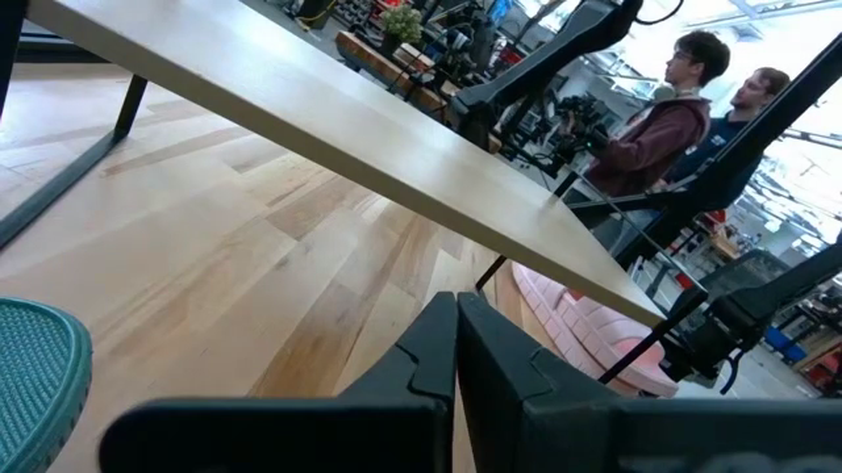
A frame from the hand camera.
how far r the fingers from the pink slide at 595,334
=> 16.9 in
